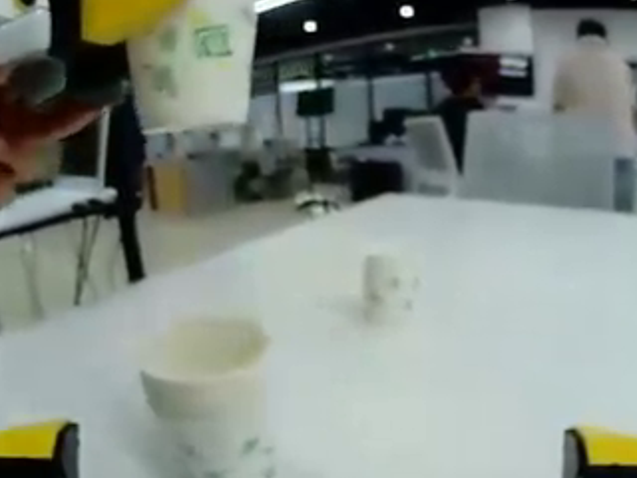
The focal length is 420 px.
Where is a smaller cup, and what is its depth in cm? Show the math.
Pixel: (389, 273)
Edges: (365, 288), (417, 288)
Apparent size = 417 − 365 = 52 px
Actual size ≈ 5.5 cm
Distance from the camera = focal length × actual size ÷ apparent size = 420 × 5.5 ÷ 52 = 44.4 cm
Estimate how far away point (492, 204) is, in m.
1.078
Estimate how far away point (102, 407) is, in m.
0.322
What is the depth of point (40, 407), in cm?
31.2
